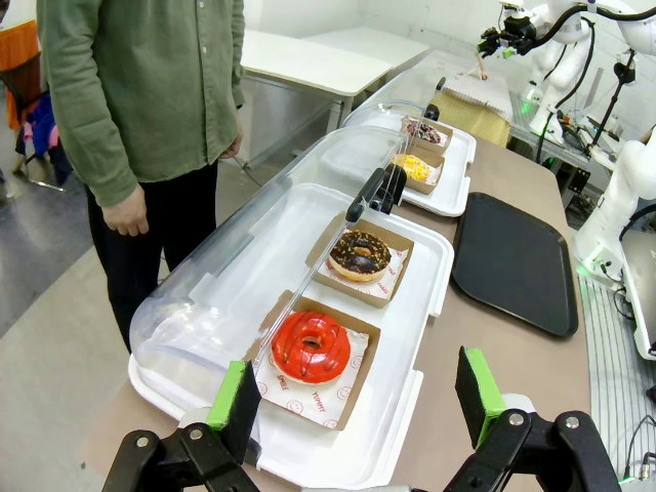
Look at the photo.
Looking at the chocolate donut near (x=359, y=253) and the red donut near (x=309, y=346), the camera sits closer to the red donut.
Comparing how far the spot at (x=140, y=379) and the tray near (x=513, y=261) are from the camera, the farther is the tray near (x=513, y=261).
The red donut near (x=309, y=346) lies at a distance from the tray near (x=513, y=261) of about 0.443 meters.
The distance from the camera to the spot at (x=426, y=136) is 0.911 meters.
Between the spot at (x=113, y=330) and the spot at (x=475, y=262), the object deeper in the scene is the spot at (x=113, y=330).
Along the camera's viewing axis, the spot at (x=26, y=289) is 1.260 meters out.
